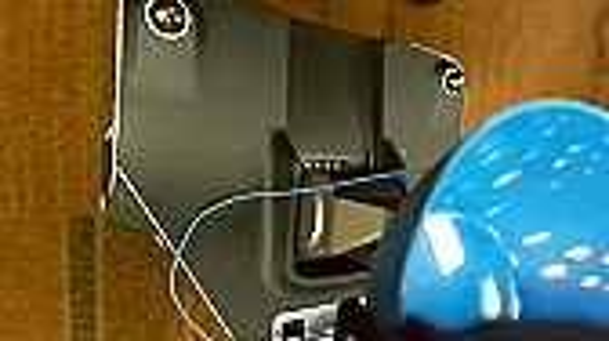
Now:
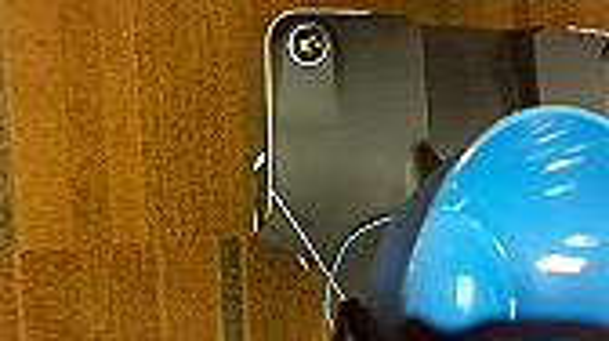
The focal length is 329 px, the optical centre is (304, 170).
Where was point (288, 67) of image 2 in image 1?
[143, 36]
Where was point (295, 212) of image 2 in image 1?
[139, 187]
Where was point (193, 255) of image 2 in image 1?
[33, 234]
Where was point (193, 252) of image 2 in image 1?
[33, 230]
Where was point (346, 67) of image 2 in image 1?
[208, 46]
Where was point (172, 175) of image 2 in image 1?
[4, 142]
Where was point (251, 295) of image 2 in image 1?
[107, 277]
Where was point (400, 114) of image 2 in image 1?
[260, 100]
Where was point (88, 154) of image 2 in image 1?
out of view
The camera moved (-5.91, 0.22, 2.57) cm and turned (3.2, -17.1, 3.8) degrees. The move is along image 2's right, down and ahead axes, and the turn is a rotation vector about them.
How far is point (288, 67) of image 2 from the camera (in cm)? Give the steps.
Match in image 1: (143, 36)
Lens distortion: small
With the camera's turn undone = (143, 36) rotated by (-3.2, 17.1, -3.8) degrees = (247, 75)
Parallax in x = 247 − 288 = -41 px
Pixels from centre = 247 − 304 = -57 px
Depth = (focal length × move right − pixels from centre × move ahead) ÷ parallax = (329 × (-5.91) − (-57) × 2.57) ÷ (-41) = (-1944.39 − (-146.49)) ÷ (-41) = -1797.9 ÷ (-41) = 43.9 cm
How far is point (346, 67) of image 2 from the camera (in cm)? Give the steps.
Match in image 1: (208, 46)
Lens distortion: small
With the camera's turn undone = (208, 46) rotated by (-3.2, 17.1, -3.8) degrees = (303, 74)
Parallax in x = 303 − 346 = -43 px
Pixels from centre = 303 − 304 = -1 px
Depth = (focal length × move right − pixels from centre × move ahead) ÷ parallax = (329 × (-5.91) − (-1) × 2.57) ÷ (-43) = (-1944.39 − (-2.57)) ÷ (-43) = -1941.82 ÷ (-43) = 45.2 cm
